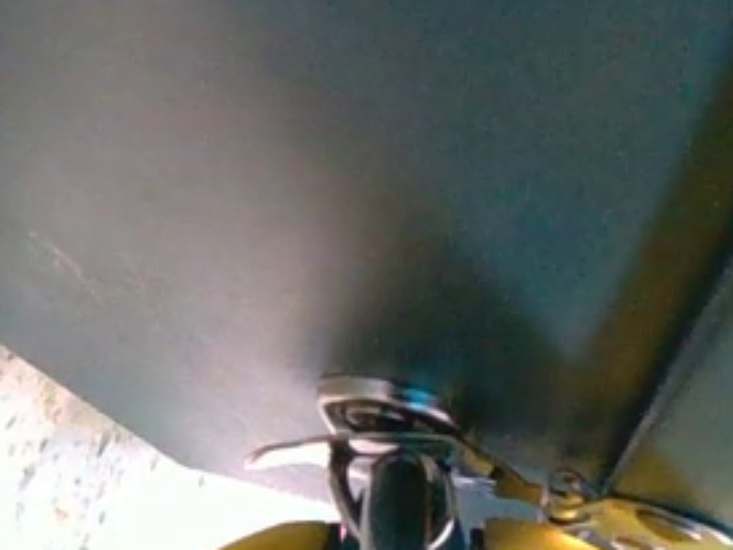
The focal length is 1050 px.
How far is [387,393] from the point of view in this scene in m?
0.083

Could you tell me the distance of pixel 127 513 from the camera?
0.164 m

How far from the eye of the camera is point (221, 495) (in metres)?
0.208

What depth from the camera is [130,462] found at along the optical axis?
0.159 m

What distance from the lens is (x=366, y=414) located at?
85 mm

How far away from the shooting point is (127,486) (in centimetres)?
16.0
